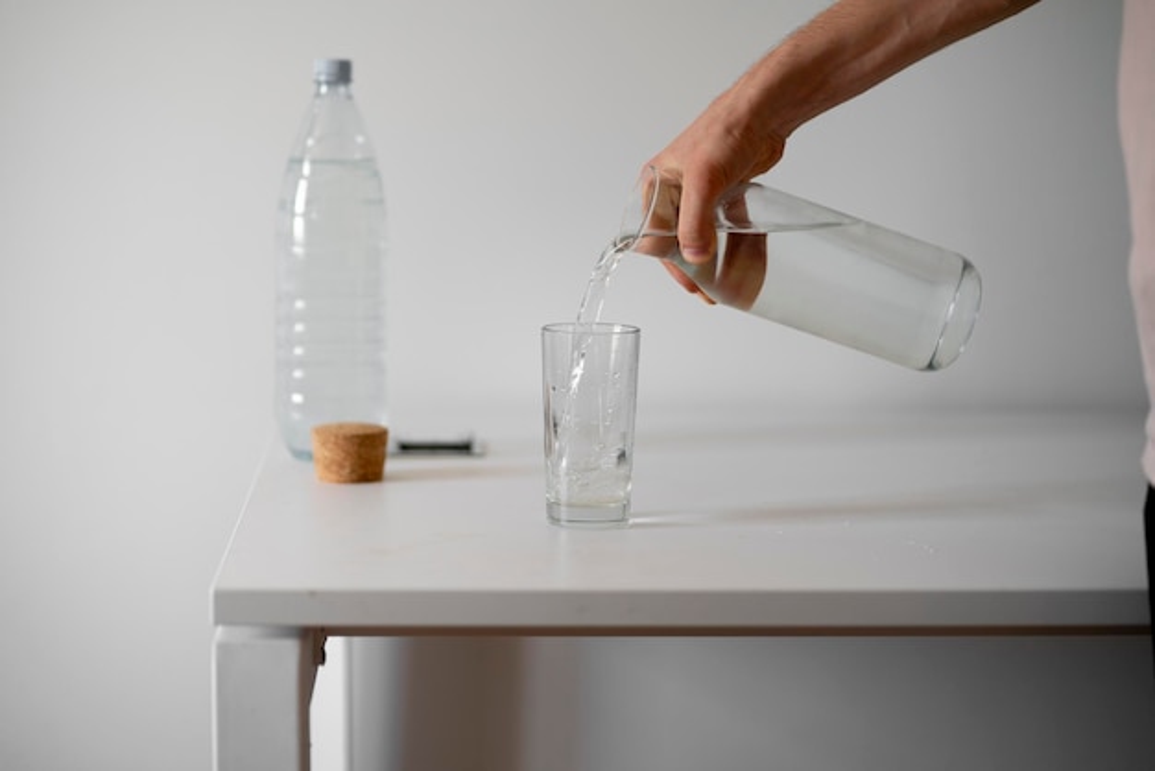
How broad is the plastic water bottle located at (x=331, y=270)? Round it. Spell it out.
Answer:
nine centimetres
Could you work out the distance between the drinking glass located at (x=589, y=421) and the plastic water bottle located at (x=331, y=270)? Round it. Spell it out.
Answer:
forty-six centimetres
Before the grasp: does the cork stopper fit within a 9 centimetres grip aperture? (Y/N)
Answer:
Y
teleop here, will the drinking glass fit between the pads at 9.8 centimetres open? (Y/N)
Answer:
Y
